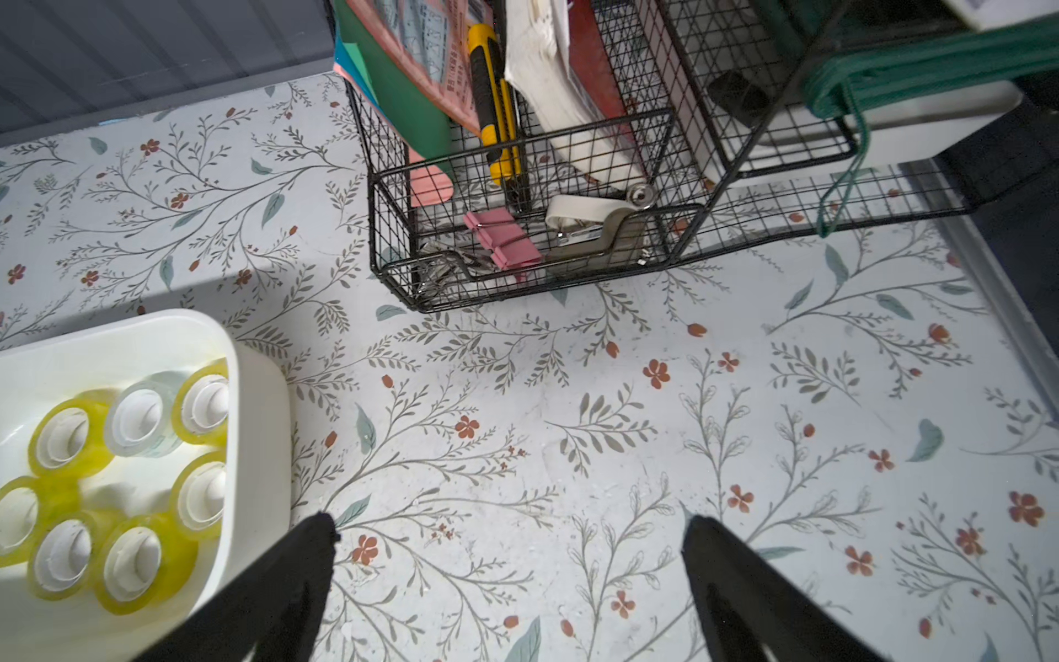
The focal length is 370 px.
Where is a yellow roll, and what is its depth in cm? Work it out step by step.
Position in the image: (141, 569)
Opposite edges: (109, 535), (172, 595)
Size in the image = sqrt((172 - 109)^2 + (595 - 535)^2) = 87 px
True size: about 5.2 cm
Distance from the camera = focal length * true size / size in the image = 370 * 5.2 / 87 = 22.1 cm
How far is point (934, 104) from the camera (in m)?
0.222
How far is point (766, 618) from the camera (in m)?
0.067
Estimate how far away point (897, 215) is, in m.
0.258
